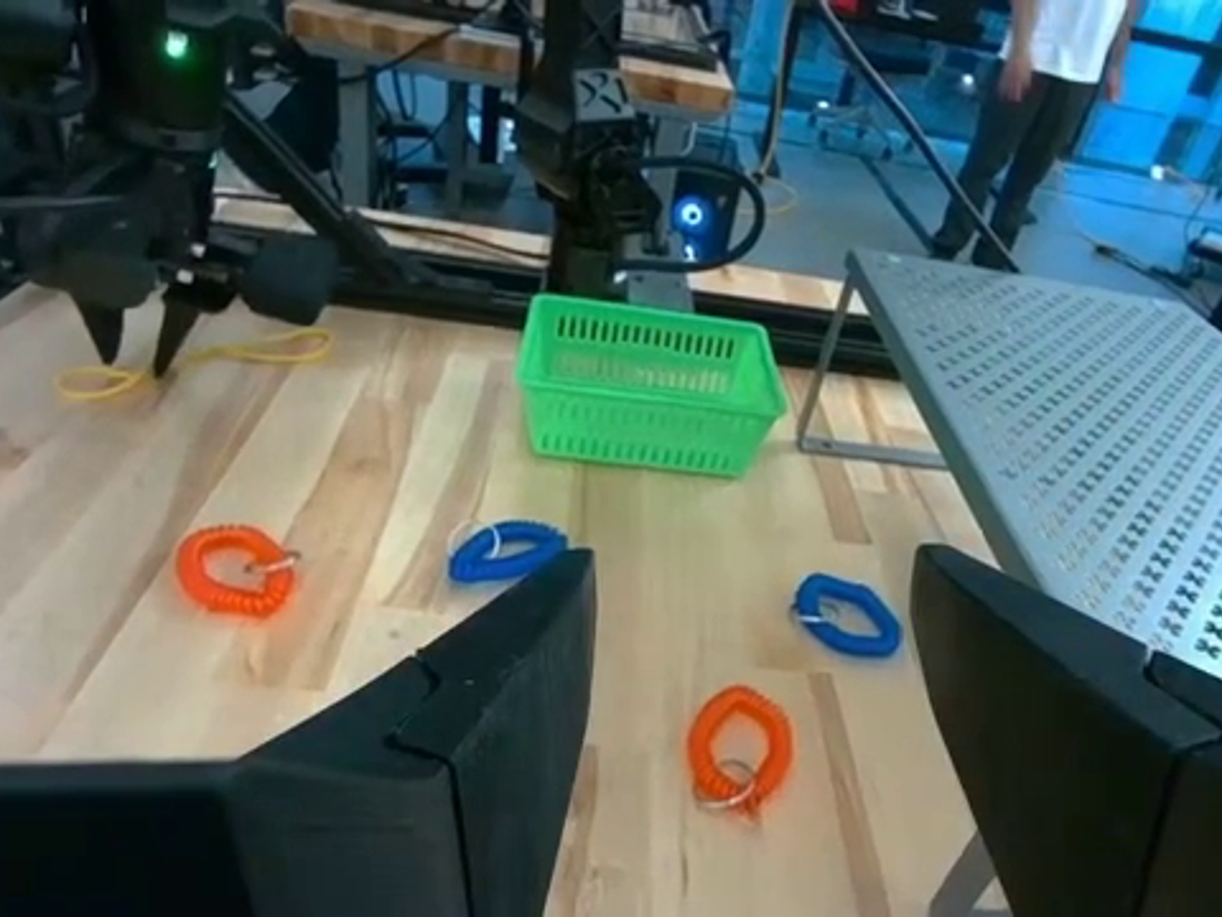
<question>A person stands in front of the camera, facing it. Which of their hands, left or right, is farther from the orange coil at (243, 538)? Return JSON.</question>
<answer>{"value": "left"}</answer>
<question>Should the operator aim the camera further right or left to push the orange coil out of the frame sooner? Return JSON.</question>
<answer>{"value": "right"}</answer>
